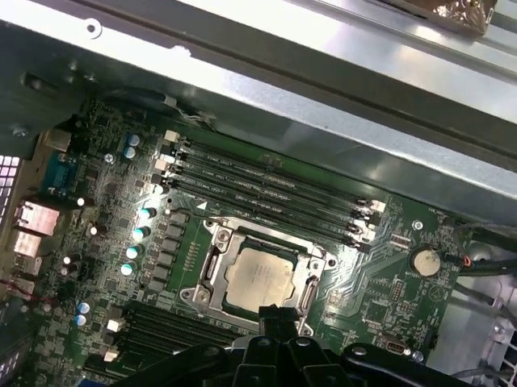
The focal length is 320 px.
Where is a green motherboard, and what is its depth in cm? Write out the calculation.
Pixel: (160, 193)
Endpoints: (47, 240), (451, 290)
Apparent size = sqrt((451 - 47)^2 + (290 - 240)^2) = 407 px
Actual size ≈ 29.7 cm
Distance = focal length * actual size / apparent size = 320 * 29.7 / 407 = 23.4 cm
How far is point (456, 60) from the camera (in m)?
0.253
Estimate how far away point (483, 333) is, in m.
0.261
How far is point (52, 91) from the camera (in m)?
0.157
